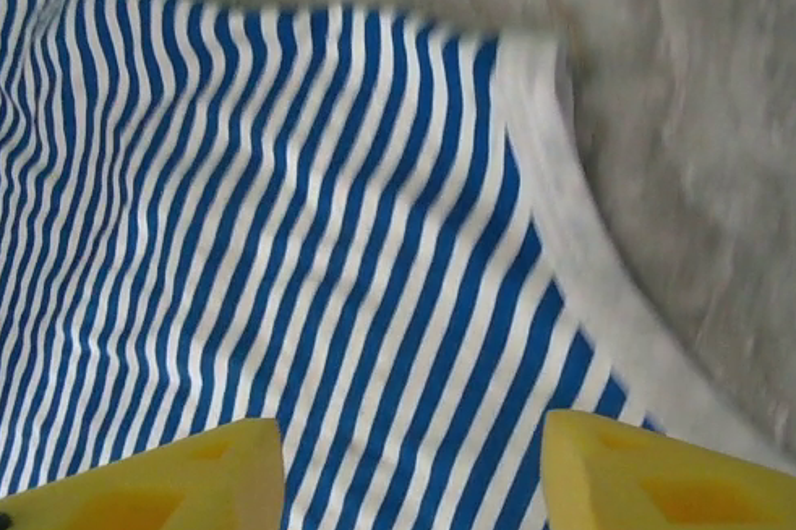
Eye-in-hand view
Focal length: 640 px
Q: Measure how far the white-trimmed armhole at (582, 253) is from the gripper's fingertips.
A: approximately 0.059 meters
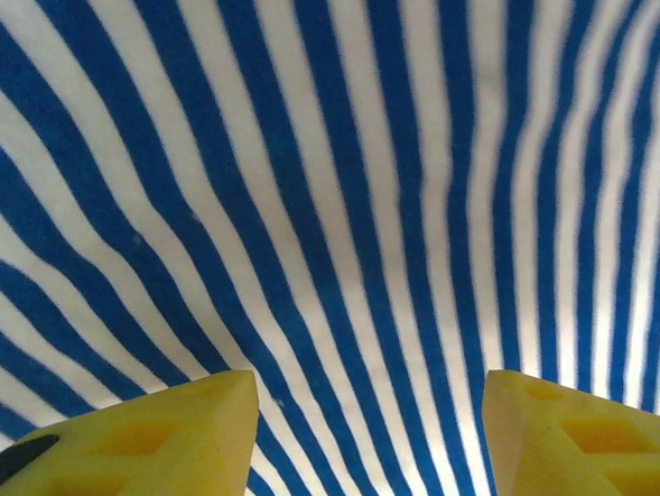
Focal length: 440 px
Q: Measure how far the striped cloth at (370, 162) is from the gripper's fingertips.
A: approximately 0.049 meters
